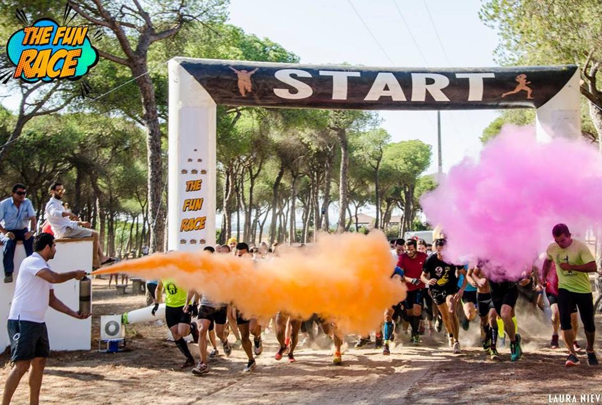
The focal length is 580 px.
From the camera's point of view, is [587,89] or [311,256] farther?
[587,89]

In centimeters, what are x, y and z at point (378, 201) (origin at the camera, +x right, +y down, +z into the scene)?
(589, -6, 4403)

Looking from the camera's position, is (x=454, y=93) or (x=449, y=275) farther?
(x=454, y=93)

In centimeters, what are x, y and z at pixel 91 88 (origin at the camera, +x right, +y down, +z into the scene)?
(-777, -422, 2141)

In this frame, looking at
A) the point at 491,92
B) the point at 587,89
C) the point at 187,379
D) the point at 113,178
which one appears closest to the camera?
the point at 187,379

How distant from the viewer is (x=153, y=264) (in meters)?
7.25

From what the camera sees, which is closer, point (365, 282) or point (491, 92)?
point (365, 282)

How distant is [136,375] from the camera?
877cm

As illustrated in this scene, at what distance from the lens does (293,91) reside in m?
11.6

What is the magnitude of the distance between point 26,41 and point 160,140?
3.99 m

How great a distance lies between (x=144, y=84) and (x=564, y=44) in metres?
11.4

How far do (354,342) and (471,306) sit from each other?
98.5 inches

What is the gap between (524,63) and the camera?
1747 centimetres

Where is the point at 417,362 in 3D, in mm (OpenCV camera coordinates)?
(1903, 2616, 9445)

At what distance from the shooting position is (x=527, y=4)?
16.4 metres

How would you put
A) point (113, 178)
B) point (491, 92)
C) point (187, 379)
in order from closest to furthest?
1. point (187, 379)
2. point (491, 92)
3. point (113, 178)

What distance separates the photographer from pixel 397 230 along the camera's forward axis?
219ft

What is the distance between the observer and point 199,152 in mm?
11250

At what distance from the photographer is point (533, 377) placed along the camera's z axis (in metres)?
7.77

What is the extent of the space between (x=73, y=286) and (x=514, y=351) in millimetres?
7732

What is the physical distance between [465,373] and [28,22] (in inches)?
513

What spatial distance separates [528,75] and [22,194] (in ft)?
32.8

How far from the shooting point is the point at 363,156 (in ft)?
149
